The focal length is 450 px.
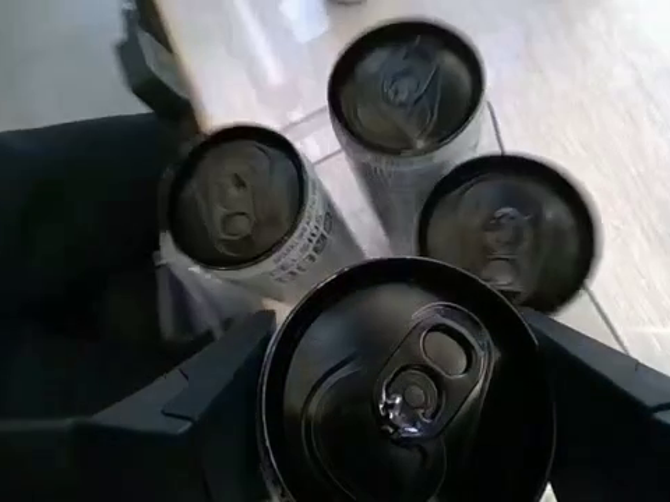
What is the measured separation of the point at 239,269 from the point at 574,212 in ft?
0.36

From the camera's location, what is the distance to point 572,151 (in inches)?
11.79

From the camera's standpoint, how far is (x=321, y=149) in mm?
342

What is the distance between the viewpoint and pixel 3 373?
1.389ft

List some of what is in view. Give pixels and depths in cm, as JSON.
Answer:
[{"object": "can", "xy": [406, 384], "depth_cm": 8.3}]

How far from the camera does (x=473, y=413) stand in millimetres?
82

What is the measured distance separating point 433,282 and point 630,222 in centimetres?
25.6

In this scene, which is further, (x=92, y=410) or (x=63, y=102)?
(x=63, y=102)

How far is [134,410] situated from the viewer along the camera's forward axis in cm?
6.2

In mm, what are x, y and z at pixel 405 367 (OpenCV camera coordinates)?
(13, 22, 84)

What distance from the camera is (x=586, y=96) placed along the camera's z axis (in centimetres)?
30.6

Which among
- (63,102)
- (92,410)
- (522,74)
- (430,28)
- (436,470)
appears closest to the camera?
(436,470)

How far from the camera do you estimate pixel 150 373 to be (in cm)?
44.1

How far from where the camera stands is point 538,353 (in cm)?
8.6

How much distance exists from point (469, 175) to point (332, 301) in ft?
0.25

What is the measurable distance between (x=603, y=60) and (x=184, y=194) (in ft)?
1.00

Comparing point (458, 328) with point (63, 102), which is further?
point (63, 102)

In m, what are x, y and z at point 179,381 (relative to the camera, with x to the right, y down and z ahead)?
(-0.024, 0.020, 0.070)
